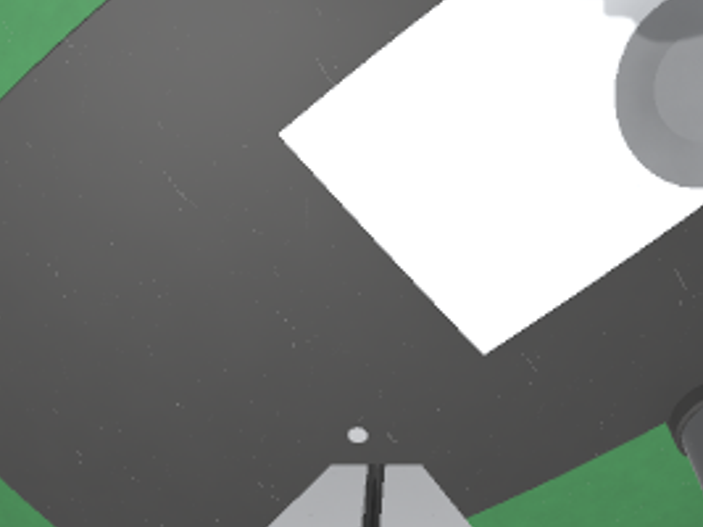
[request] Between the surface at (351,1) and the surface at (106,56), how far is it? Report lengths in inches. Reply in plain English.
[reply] From the surface at (106,56) to the surface at (351,1) it is 7.5 inches.
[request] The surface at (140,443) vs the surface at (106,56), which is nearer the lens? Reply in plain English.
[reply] In this photo, of the surface at (140,443) and the surface at (106,56), the one closer to the camera is the surface at (106,56).
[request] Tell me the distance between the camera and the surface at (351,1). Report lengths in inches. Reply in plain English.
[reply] Looking through the camera, the surface at (351,1) is about 18.2 inches away.
